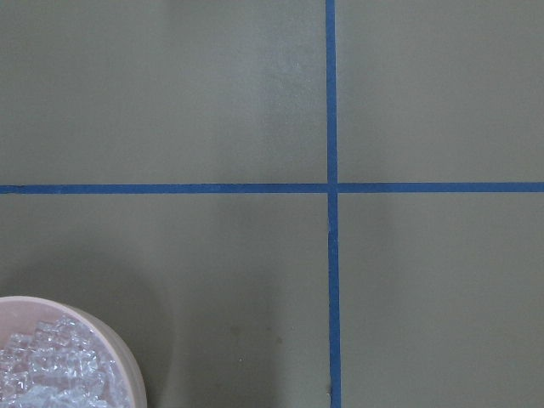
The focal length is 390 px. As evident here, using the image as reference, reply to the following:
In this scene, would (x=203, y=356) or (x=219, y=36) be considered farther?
(x=219, y=36)

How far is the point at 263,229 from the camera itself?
1.311 ft

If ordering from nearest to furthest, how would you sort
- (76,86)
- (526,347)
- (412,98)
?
(526,347) → (412,98) → (76,86)

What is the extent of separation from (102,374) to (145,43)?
349 mm

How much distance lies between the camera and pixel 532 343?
363 mm

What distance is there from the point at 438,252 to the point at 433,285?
32 mm

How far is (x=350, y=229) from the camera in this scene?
0.394m

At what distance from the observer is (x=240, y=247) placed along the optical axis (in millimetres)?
397

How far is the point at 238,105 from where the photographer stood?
0.427m

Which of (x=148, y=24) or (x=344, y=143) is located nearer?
(x=344, y=143)

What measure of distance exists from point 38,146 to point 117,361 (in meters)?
0.271

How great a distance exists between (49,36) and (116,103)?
0.125 meters

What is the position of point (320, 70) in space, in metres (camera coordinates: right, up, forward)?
(0.052, 0.144, 0.429)

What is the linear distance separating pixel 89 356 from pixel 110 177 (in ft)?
0.589

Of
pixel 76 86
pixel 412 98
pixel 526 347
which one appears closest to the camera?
pixel 526 347

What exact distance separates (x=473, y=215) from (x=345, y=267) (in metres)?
0.137

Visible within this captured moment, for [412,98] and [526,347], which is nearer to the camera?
[526,347]

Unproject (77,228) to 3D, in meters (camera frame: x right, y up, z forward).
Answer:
(-0.205, -0.027, 0.412)

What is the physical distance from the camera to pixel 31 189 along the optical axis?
424mm

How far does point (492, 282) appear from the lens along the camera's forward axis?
376mm

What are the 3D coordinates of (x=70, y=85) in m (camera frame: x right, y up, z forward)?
(-0.229, 0.133, 0.445)

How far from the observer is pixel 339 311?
0.380 m

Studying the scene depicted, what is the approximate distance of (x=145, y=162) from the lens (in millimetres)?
421
